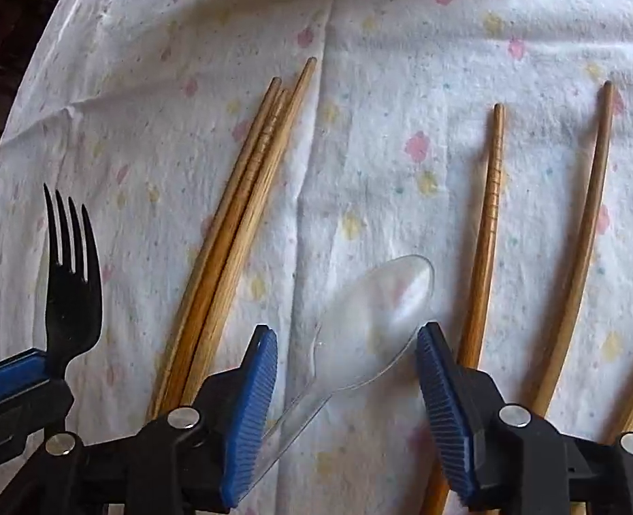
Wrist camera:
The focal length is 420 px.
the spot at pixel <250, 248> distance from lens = 0.155 metres
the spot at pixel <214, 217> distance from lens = 0.164 metres
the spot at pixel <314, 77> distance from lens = 0.156 metres
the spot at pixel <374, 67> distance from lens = 0.147 metres
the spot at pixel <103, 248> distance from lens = 0.192 metres
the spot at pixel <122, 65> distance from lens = 0.214 metres
